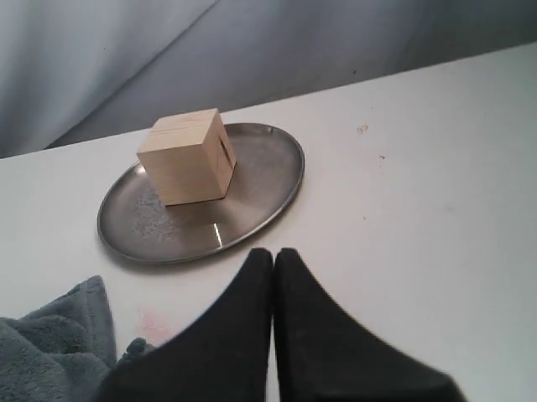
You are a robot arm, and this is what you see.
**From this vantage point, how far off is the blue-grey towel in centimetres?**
31.3 cm

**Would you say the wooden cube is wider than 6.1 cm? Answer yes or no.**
yes

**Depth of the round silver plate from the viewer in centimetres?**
51.7 cm

